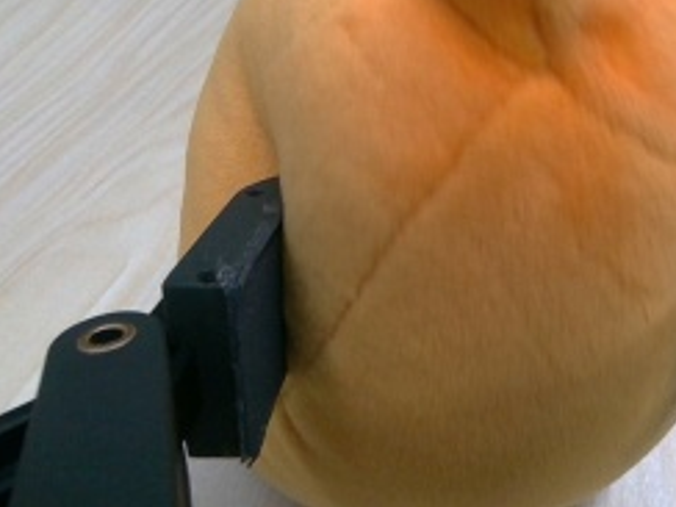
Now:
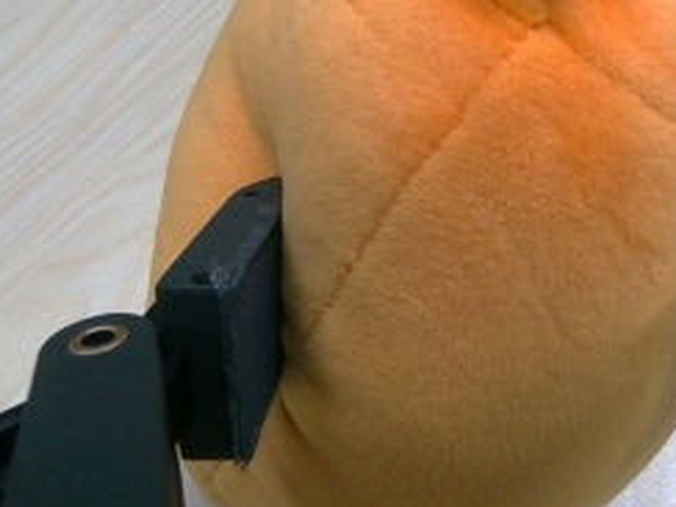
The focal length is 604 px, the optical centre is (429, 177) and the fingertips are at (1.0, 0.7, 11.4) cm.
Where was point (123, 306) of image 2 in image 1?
[149, 274]
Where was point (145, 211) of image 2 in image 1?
[175, 172]
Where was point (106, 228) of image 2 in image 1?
[140, 187]
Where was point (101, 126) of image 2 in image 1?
[127, 92]
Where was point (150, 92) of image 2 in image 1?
[172, 62]
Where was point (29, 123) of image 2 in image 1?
[55, 91]
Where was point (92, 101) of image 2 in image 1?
[117, 69]
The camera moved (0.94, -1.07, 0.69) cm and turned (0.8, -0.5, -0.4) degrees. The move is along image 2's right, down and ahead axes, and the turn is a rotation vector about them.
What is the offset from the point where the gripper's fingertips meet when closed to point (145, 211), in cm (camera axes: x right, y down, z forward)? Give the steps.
In image 1: (175, 172)
Lens distortion: small
Without the rotation = (175, 172) rotated by (-0.8, 0.5, 0.4) degrees = (181, 179)
Shift in x = 181 − 145 = 36 px
Pixels from centre = 181 − 429 = -248 px
Depth = (focal length × move right − pixels from centre × move ahead) ÷ shift = (604 × 0.94 − (-248) × 0.69) ÷ 36 = (567.76 − (-171.12)) ÷ 36 = 738.88 ÷ 36 = 20.5 cm
Right of the camera = (x − centre x) × depth ÷ focal length = (145 − 429) × 20.5 ÷ 604 = -9.6 cm
Down from the camera = (y − centre y) × depth ÷ focal length = (211 − 177) × 20.5 ÷ 604 = 1.2 cm
From the fingertips = (right, down, depth) − fingertips = (-9.6, 1.2, 20.5) − (1.0, 0.7, 11.4) = (-10.6, 0.5, 9.1) cm
Is that point where the fingertips would close? no
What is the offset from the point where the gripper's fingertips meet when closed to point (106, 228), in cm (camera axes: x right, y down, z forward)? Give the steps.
In image 1: (140, 187)
Lens distortion: small
Without the rotation = (140, 187) rotated by (-0.8, 0.5, 0.4) degrees = (146, 193)
Shift in x = 146 − 106 = 40 px
Pixels from centre = 146 − 429 = -283 px
Depth = (focal length × move right − pixels from centre × move ahead) ÷ shift = (604 × 0.94 − (-283) × 0.69) ÷ 40 = (567.76 − (-195.27)) ÷ 40 = 763.03 ÷ 40 = 19.1 cm
Right of the camera = (x − centre x) × depth ÷ focal length = (106 − 429) × 19.1 ÷ 604 = -10.2 cm
Down from the camera = (y − centre y) × depth ÷ focal length = (228 − 177) × 19.1 ÷ 604 = 1.6 cm
From the fingertips = (right, down, depth) − fingertips = (-10.2, 1.6, 19.1) − (1.0, 0.7, 11.4) = (-11.2, 0.9, 7.7) cm
Is that point where the fingertips would close? no
